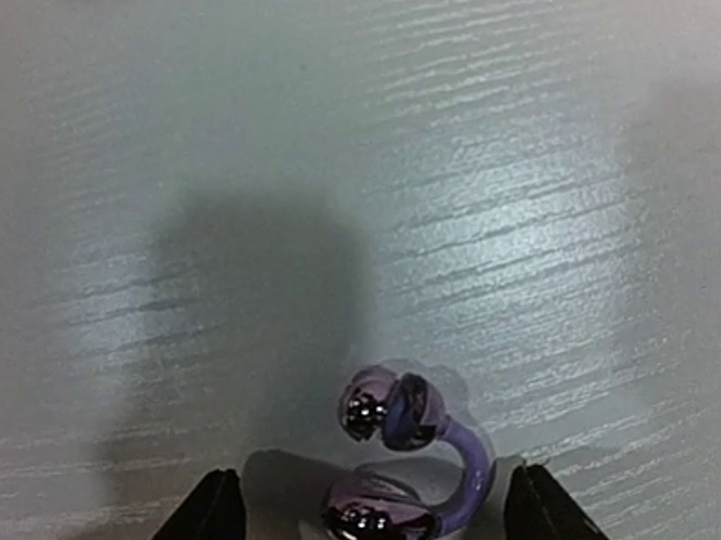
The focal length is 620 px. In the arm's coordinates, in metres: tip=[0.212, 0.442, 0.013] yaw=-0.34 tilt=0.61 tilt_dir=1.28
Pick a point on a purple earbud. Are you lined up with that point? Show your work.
Purple earbud: pixel (371, 513)
Where the gripper would land if it went straight down: (375, 499)
Offset right in the image ≈ 0.000 m
Offset up in the image ≈ -0.001 m
Image right, in the arm's axes = (cos(yaw), sin(yaw)) = (cos(-0.34), sin(-0.34)) = (0.943, -0.333)
Image up, in the arm's axes = (-sin(yaw), cos(yaw)) = (0.333, 0.943)
Move = offset right × image right + offset up × image up = 0.000 × (0.943, -0.333) + (-0.001) × (0.333, 0.943) = (0.000, -0.001) m
Goal = tip + move = (0.212, 0.442) + (0.000, -0.001) = (0.212, 0.441) m
Distance to move = √(0.000² + (-0.001)²) = 0.001 m
Lined up (within 0.02 m)? 0.001 < 0.02, so yes
